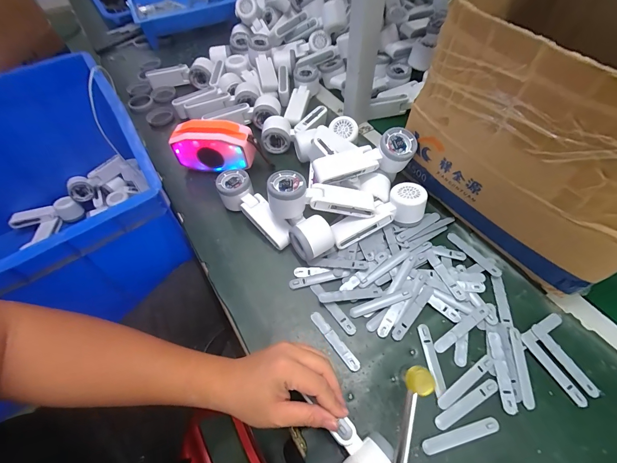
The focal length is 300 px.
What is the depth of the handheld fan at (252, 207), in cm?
51.8
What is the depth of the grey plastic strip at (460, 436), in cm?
35.7
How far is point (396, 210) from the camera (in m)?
0.478
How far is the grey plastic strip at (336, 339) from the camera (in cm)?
41.9
